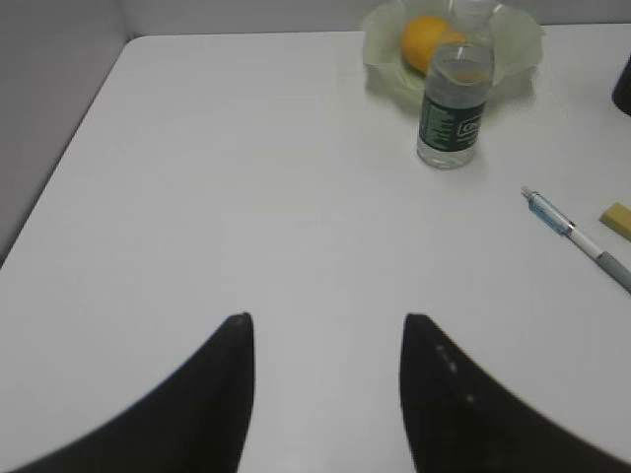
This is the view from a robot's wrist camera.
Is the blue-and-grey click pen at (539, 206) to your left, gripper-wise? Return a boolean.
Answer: False
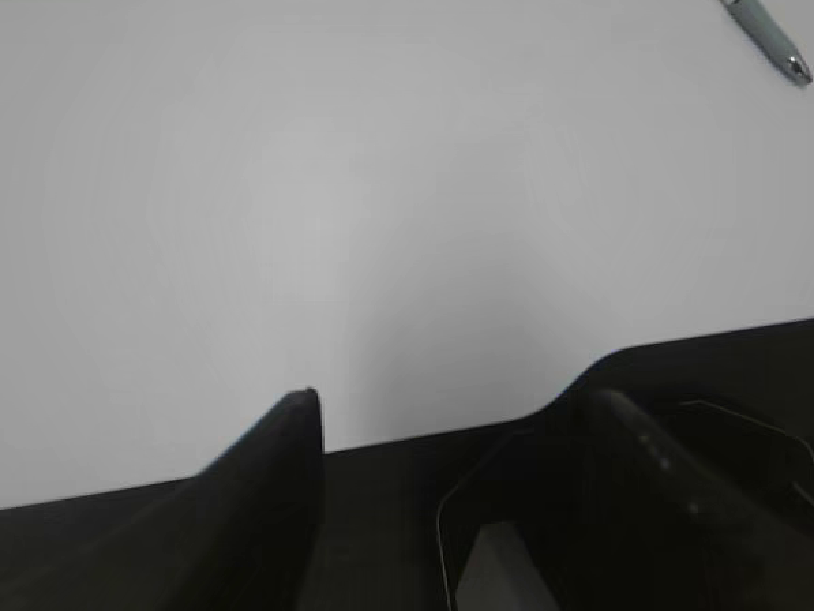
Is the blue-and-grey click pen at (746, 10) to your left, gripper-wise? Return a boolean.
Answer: False
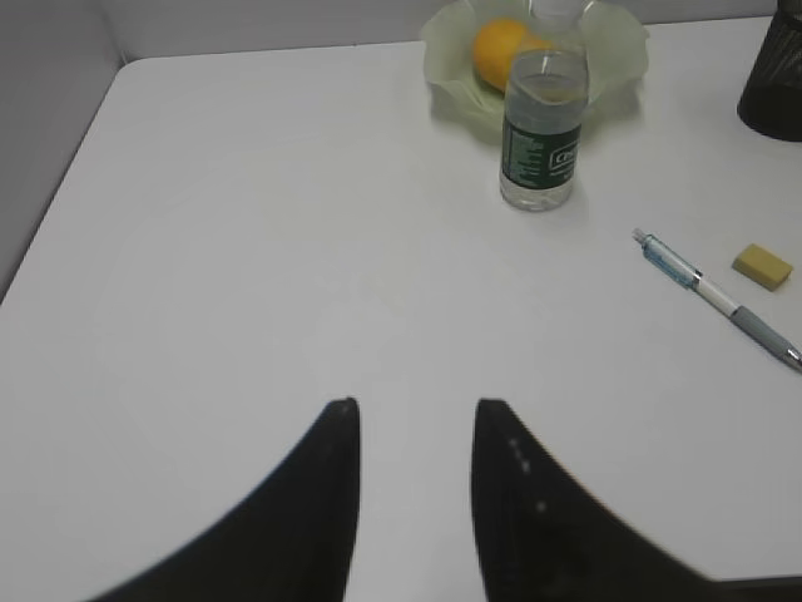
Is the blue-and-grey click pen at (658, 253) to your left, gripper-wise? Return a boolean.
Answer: False
